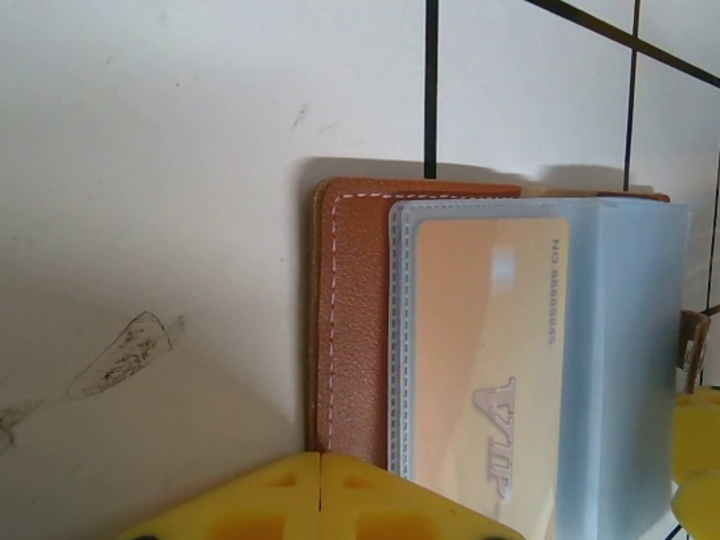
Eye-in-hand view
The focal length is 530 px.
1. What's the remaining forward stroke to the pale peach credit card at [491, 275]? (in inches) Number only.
1.0
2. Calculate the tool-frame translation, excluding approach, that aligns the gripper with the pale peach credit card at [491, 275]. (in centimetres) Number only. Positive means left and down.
(-3.4, -2.8)
